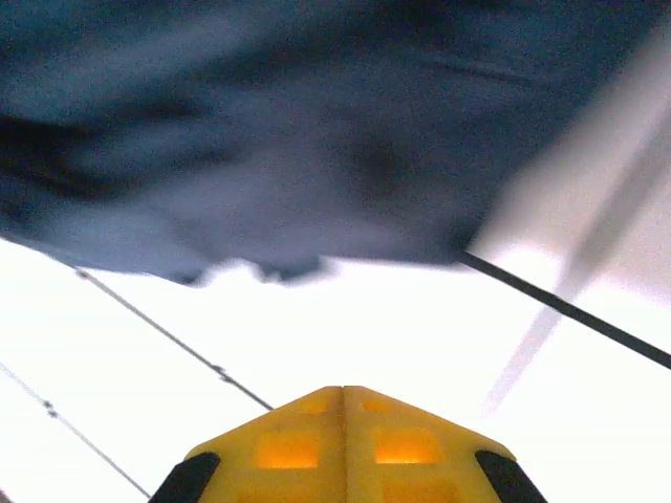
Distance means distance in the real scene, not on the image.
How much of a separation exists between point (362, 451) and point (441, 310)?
89 millimetres

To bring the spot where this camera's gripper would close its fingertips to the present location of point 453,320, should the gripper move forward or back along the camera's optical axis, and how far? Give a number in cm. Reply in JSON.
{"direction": "forward", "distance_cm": 5.1}

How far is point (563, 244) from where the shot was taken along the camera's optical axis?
0.414 feet

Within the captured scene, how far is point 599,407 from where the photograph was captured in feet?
0.429

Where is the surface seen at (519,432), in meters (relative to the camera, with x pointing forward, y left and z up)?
(0.142, -0.064, -0.061)

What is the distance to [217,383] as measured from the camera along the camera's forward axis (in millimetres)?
193

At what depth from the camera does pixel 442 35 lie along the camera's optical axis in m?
0.123

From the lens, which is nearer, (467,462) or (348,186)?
(467,462)

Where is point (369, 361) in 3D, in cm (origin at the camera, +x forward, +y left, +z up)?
(15.9, -1.3, -4.0)

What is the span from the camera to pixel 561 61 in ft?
0.384

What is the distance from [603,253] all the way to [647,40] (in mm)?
58

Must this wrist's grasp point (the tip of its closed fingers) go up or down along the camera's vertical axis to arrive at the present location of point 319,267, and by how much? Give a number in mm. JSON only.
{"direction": "up", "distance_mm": 30}

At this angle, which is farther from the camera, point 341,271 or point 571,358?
point 341,271

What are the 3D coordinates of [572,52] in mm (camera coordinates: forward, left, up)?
(115, -67, 57)

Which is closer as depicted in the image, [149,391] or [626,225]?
[626,225]

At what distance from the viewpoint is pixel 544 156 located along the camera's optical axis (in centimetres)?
12.4

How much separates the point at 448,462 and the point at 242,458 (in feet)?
0.100

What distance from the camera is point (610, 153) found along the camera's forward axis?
0.117 meters

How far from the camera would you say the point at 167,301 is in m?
0.196

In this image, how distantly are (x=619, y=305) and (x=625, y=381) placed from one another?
2.4cm

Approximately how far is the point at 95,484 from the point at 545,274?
0.896 feet

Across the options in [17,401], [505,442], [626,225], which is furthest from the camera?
[17,401]

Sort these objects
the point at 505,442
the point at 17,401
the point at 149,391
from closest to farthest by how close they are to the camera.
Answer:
the point at 505,442 < the point at 149,391 < the point at 17,401

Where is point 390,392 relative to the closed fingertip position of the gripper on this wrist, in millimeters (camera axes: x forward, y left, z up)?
(65, -19, -18)

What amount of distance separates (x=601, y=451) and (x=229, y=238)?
0.152m

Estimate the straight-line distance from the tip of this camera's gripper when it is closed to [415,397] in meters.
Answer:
0.070

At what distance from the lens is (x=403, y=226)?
14.1 cm
